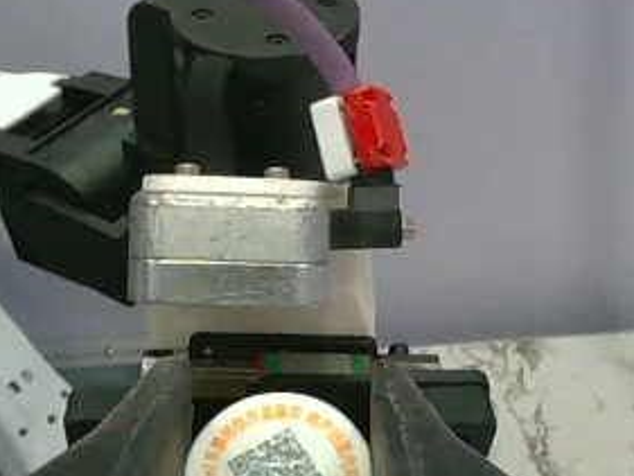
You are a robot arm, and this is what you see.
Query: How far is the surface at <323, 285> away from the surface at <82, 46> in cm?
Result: About 56.1 centimeters.
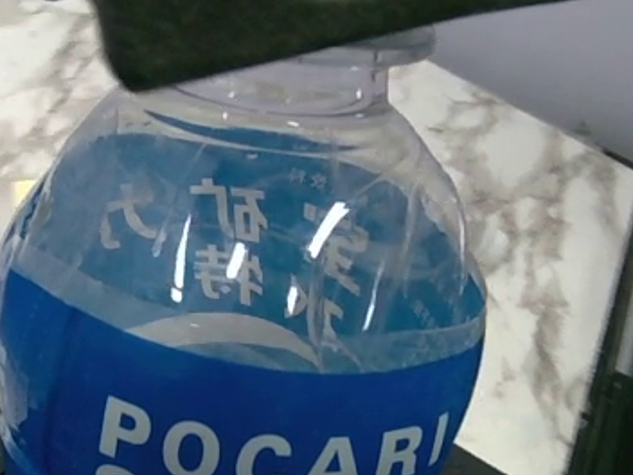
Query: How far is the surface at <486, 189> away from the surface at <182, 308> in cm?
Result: About 60.6 centimeters.
